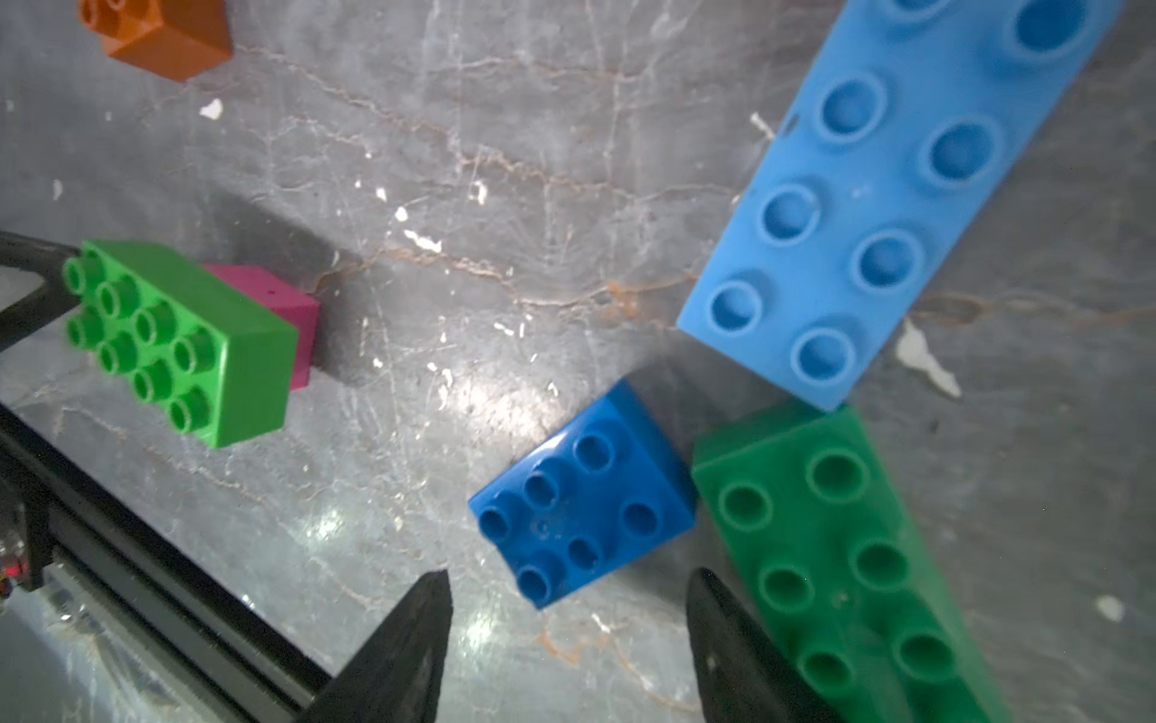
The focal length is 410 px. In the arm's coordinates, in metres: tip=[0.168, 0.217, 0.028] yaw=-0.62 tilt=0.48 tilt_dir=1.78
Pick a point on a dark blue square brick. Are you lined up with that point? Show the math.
Dark blue square brick: pixel (585, 494)
Going straight down, the gripper lands at: (572, 585)
Error right in the image ≈ 0.002 m
Error up in the image ≈ 0.023 m
Image right, in the arm's axes = (cos(yaw), sin(yaw)) = (cos(-0.62), sin(-0.62)) = (0.814, -0.581)
Image up, in the arm's axes = (-sin(yaw), cos(yaw)) = (0.581, 0.814)
Move = error right * image right + error up * image up = 0.002 * (0.814, -0.581) + 0.023 * (0.581, 0.814) = (0.015, 0.018) m
New position = tip + move = (0.168, 0.217) + (0.015, 0.018) = (0.183, 0.235) m
Distance to move = sqrt(0.015^2 + 0.018^2) = 0.023 m
Lined up (within 0.02 m)? 0.023 >= 0.02, so no
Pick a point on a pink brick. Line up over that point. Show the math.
Pink brick: pixel (282, 306)
Going straight down, the gripper lands at: (572, 585)
Error right in the image ≈ -0.100 m
Error up in the image ≈ 0.060 m
Image right, in the arm's axes = (cos(yaw), sin(yaw)) = (cos(-0.62), sin(-0.62)) = (0.814, -0.581)
Image up, in the arm's axes = (-sin(yaw), cos(yaw)) = (0.581, 0.814)
Move = error right * image right + error up * image up = -0.100 * (0.814, -0.581) + 0.060 * (0.581, 0.814) = (-0.047, 0.107) m
New position = tip + move = (0.168, 0.217) + (-0.047, 0.107) = (0.121, 0.324) m
Distance to move = sqrt((-0.047)^2 + 0.107^2) = 0.117 m
Already lined up (within 0.02 m)? 0.117 >= 0.02, so no
